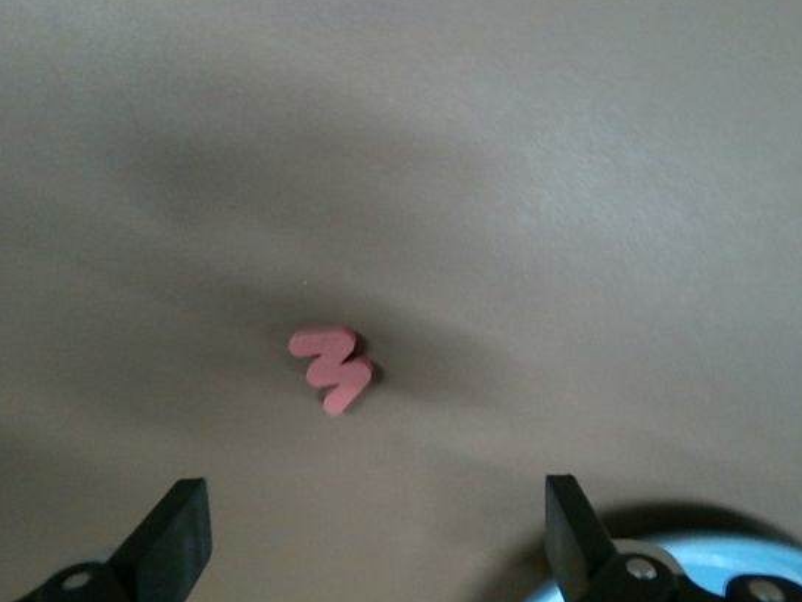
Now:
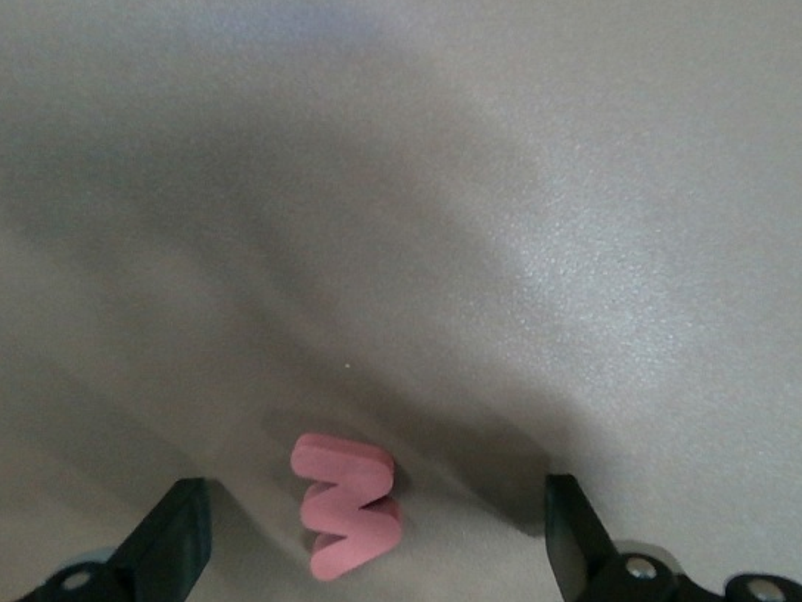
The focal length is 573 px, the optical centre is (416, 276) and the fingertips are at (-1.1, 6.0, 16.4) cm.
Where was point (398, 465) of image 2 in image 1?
[359, 333]
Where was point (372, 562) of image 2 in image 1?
[358, 397]
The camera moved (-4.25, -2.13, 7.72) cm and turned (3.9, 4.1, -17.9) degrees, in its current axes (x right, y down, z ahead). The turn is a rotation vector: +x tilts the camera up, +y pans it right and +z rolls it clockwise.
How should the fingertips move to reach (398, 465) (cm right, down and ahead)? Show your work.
In image 1: (359, 333)
Lens distortion: small
With the camera's turn undone = (359, 333) rotated by (-3.9, -4.1, 17.9) degrees = (296, 346)
Disparity in y = 346 - 465 = -119 px
Pixels from centre = 346 - 276 = 70 px
Depth = (focal length * move down - pixels from centre * move ahead) / disparity = (573 * (-2.13) - 70 * 7.72) / (-119) = (-1220.49 - 540.4) / (-119) = -1760.89 / (-119) = 14.8 cm
Right of the camera = (x - centre x) * depth / focal length = (398 - 416) * 14.8 / 573 = -0.5 cm
Down from the camera = (y - centre y) * depth / focal length = (465 - 276) * 14.8 / 573 = 4.9 cm
Offset = (right, down, depth) - fingertips = (-0.5, 4.9, 14.8) - (-1.1, 6.0, 16.4) = (0.6, -1.1, -1.6) cm
Between the fingers? maybe
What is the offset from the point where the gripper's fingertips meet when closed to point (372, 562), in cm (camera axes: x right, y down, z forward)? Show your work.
In image 1: (358, 397)
Lens distortion: small
With the camera's turn undone = (358, 397) rotated by (-3.9, -4.1, 17.9) degrees = (274, 409)
Disparity in y = 409 - 562 = -153 px
Pixels from centre = 409 - 276 = 133 px
Depth = (focal length * move down - pixels from centre * move ahead) / disparity = (573 * (-2.13) - 133 * 7.72) / (-153) = (-1220.49 - 1026.76) / (-153) = -2247.25 / (-153) = 14.7 cm
Right of the camera = (x - centre x) * depth / focal length = (372 - 416) * 14.7 / 573 = -1.1 cm
Down from the camera = (y - centre y) * depth / focal length = (562 - 276) * 14.7 / 573 = 7.3 cm
Offset = (right, down, depth) - fingertips = (-1.1, 7.3, 14.7) - (-1.1, 6.0, 16.4) = (0.0, 1.3, -1.7) cm
Between the fingers? maybe
